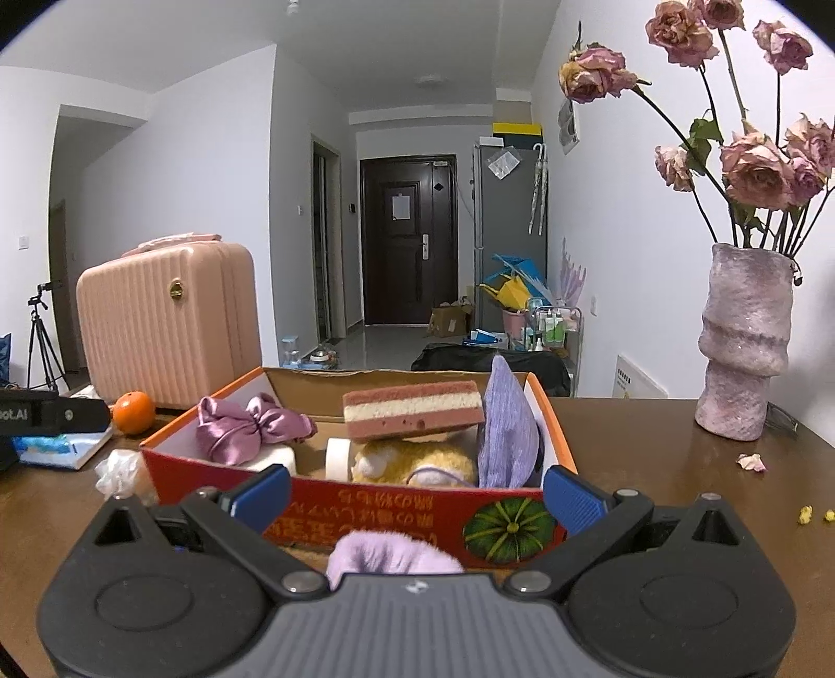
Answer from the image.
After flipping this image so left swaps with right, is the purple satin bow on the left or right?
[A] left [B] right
[B]
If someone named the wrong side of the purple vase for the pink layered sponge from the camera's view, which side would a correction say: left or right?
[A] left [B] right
[A]
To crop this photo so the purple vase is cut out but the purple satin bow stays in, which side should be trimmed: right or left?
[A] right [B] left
[A]
